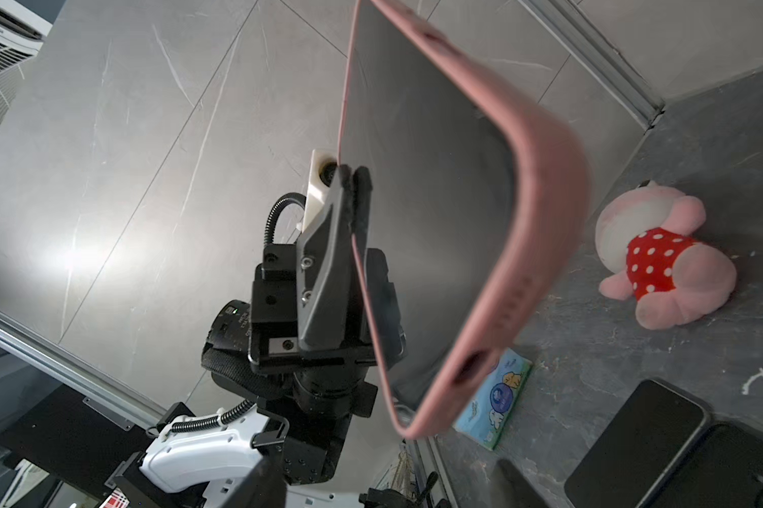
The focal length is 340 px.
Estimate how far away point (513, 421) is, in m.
0.496
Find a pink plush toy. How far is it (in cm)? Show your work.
Position in the image: (663, 260)
Endpoints: (623, 193), (689, 322)
Size in the image = sqrt((689 - 623)**2 + (322 - 193)**2) = 145 px
Real size ~ 16.0 cm
Depth = focal length * real size / size in the image = 340 * 16.0 / 145 = 37.5 cm
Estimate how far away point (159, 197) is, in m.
0.626
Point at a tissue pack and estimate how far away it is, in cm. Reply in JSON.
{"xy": [497, 401], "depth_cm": 50.2}
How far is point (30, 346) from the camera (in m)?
0.637
